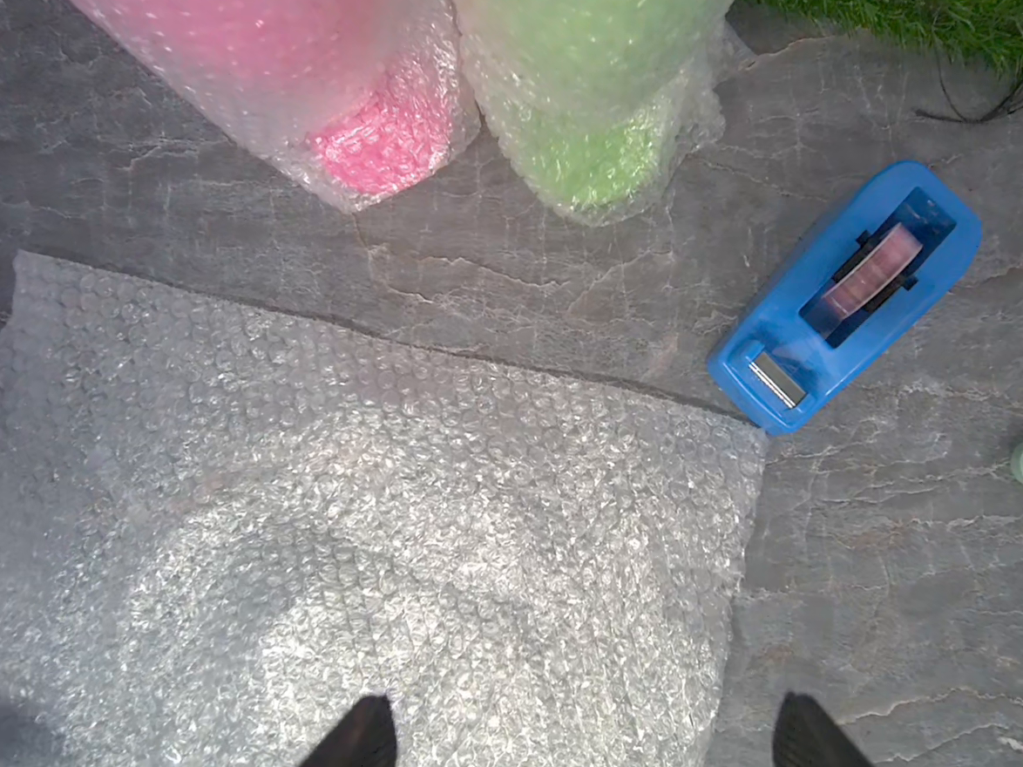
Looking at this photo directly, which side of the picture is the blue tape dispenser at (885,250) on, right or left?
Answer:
right
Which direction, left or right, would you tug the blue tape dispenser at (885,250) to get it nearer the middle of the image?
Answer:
left
